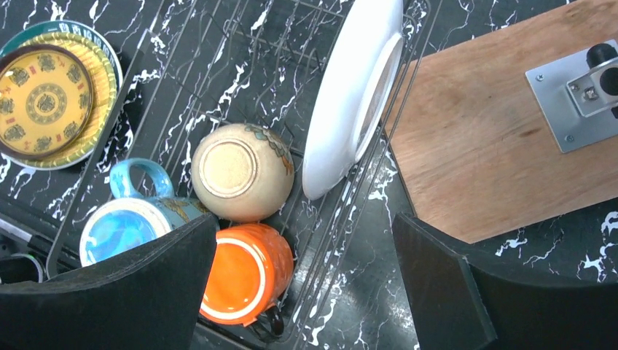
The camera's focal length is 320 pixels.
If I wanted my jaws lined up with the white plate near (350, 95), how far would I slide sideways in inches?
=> Right: 1in
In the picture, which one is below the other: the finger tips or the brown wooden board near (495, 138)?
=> The finger tips
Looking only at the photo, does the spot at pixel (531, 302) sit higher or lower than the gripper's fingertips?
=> Lower
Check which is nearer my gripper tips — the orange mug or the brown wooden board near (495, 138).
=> The orange mug
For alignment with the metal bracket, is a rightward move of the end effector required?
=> Yep
